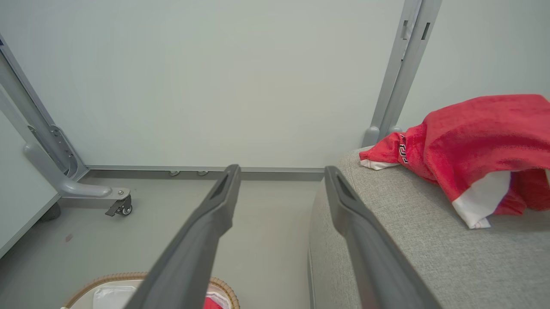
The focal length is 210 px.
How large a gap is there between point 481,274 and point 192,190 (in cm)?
72.9

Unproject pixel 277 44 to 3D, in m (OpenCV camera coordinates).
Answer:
(0.009, -0.256, 0.490)

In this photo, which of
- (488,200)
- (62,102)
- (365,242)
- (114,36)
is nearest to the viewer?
(365,242)

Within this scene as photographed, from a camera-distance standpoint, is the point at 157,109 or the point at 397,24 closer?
the point at 397,24

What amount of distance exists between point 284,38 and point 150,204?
640 mm

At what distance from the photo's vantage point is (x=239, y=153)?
680 millimetres

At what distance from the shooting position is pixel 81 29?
47.0 centimetres

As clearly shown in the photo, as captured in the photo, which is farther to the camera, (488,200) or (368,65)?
(368,65)

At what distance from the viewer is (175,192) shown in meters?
0.727

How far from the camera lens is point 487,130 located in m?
0.182

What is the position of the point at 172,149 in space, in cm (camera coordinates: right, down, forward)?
(-32.4, -1.5, 67.5)

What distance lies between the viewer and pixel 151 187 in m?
0.745

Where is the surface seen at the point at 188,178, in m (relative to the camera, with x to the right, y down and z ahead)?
(-0.317, 0.090, 0.784)

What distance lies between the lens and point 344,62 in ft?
1.669

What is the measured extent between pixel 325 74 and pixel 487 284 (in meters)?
0.480

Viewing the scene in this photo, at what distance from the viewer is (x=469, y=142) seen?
0.198 m

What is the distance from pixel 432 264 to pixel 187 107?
0.604 m

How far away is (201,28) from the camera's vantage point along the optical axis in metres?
0.472

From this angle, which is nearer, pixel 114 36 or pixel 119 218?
pixel 114 36

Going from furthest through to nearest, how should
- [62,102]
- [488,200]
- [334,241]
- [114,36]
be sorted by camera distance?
[62,102] > [114,36] > [334,241] > [488,200]

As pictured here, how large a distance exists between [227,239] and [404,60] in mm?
650

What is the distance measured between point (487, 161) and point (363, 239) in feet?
0.634

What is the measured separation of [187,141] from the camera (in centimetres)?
65.8
